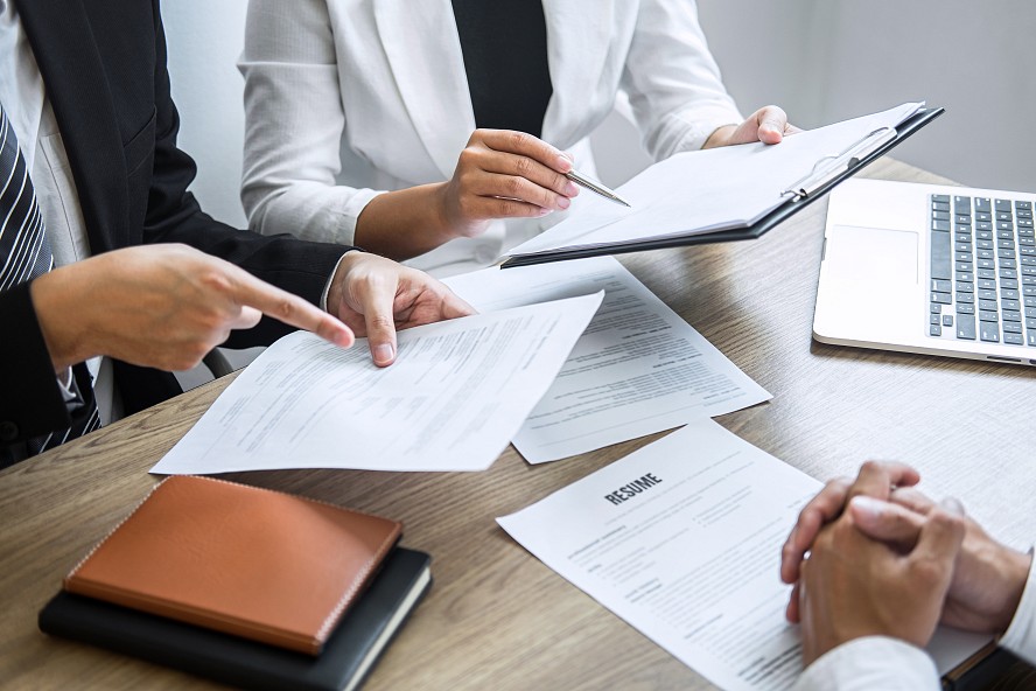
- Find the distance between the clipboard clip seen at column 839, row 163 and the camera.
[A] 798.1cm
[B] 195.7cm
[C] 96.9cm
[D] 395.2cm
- [C]
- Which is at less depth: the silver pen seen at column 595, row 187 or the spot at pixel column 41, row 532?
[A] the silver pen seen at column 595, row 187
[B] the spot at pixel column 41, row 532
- [B]
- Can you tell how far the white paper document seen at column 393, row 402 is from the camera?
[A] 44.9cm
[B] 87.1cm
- [B]
